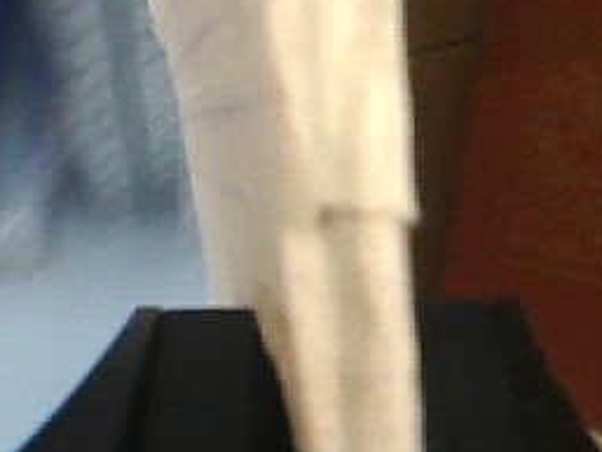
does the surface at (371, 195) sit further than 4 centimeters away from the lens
yes
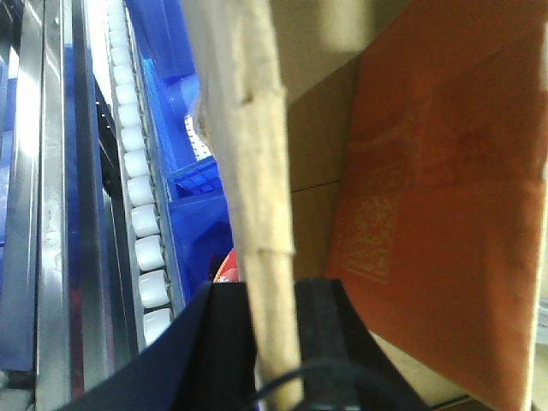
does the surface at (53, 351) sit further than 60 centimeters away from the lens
no
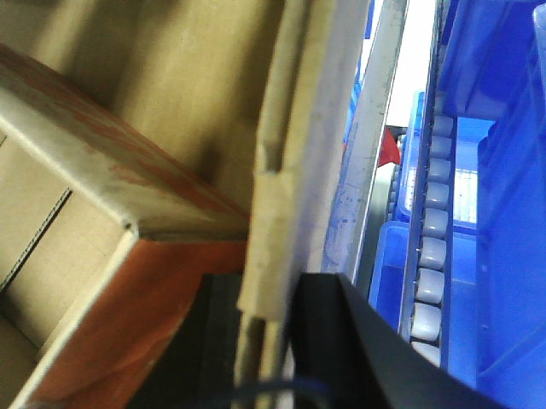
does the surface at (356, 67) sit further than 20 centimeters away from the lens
no
